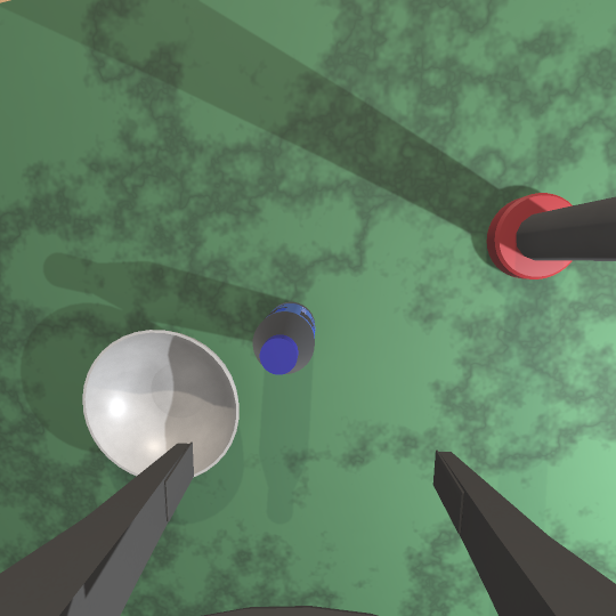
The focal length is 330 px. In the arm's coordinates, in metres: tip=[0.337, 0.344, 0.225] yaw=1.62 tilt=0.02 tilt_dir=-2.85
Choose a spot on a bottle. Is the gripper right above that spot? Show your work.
Bottle: at (280, 345)
Going straight down, the gripper lands at: (315, 331)
Error right in the image: about -0.026 m
Error up in the image: about 0.015 m (as if seen from straight overhead; perspective puts the point's pixel below the landing spot)
Image right, in the arm's axes = (cos(yaw), sin(yaw)) = (cos(1.62), sin(1.62)) = (-0.049, 0.999)
Image up, in the arm's axes = (-sin(yaw), cos(yaw)) = (-0.999, -0.049)
Move = error right * image right + error up * image up = -0.026 * (-0.049, 0.999) + 0.015 * (-0.999, -0.049) = (-0.014, -0.027) m
New position = tip + move = (0.337, 0.344) + (-0.014, -0.027) = (0.323, 0.317) m
Distance to move = sqrt((-0.014)^2 + (-0.027)^2) = 0.030 m
Lined up (within 0.02 m)? 0.030 >= 0.02, so no
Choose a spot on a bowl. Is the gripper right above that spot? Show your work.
Bowl: at (160, 400)
Going straight down, the gripper lands at: (315, 331)
Error right in the image: about -0.190 m
Error up in the image: about -0.091 m
Image right, in the arm's axes = (cos(yaw), sin(yaw)) = (cos(1.62), sin(1.62)) = (-0.049, 0.999)
Image up, in the arm's axes = (-sin(yaw), cos(yaw)) = (-0.999, -0.049)
Move = error right * image right + error up * image up = -0.190 * (-0.049, 0.999) + (-0.091) * (-0.999, -0.049) = (0.100, -0.185) m
New position = tip + move = (0.337, 0.344) + (0.100, -0.185) = (0.437, 0.159) m
Distance to move = sqrt(0.100^2 + (-0.185)^2) = 0.210 m
Lined up (within 0.02 m)? 0.210 >= 0.02, so no
